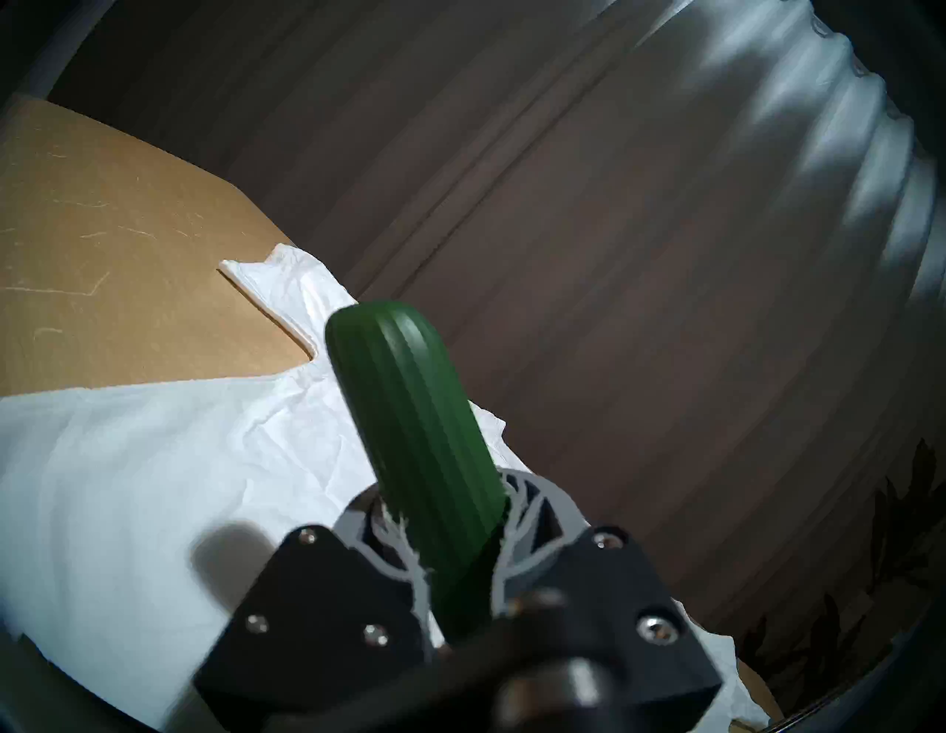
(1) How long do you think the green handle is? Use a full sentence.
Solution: The span of the green handle along its longest direction is 7.2 centimetres.
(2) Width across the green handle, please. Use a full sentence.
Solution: The real width of the green handle is roughly 2.9 centimetres.
